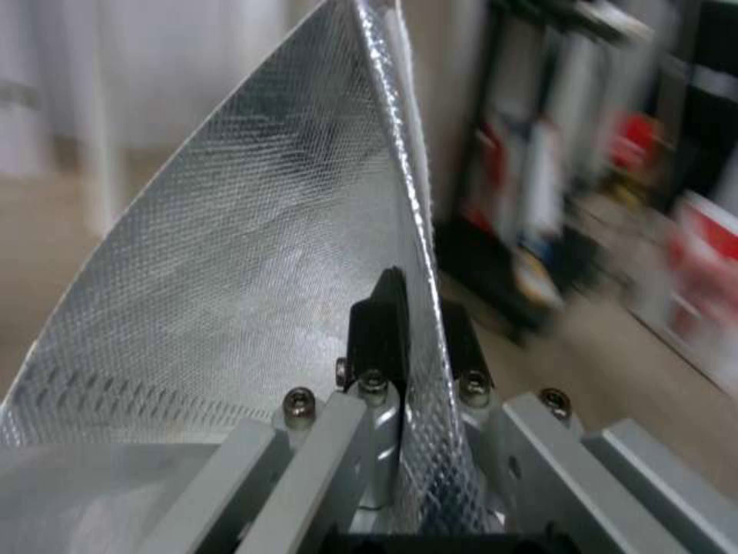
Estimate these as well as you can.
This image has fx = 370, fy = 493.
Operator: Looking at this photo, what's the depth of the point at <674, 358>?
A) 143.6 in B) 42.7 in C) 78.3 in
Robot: B)
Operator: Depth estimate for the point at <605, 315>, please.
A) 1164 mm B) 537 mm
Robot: A)
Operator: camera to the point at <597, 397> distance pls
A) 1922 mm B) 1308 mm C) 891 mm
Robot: C)
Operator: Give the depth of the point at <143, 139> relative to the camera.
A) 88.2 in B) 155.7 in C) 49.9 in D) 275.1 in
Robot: C)
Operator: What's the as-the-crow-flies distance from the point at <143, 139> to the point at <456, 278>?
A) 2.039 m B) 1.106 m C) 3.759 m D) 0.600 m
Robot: B)
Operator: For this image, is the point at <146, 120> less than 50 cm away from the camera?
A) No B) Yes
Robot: A)
